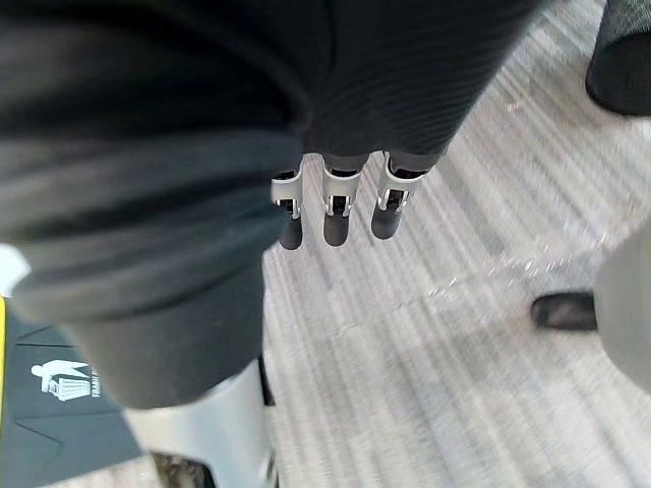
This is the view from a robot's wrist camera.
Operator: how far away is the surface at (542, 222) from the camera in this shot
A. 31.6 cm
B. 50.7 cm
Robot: B
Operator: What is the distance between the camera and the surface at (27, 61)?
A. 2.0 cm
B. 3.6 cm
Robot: B
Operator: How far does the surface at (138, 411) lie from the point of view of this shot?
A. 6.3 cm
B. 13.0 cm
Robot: A
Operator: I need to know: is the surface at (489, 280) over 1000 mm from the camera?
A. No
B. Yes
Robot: A
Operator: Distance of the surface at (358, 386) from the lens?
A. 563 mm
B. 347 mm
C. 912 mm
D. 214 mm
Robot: A
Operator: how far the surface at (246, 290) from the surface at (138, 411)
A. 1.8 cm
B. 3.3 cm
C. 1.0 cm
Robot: B
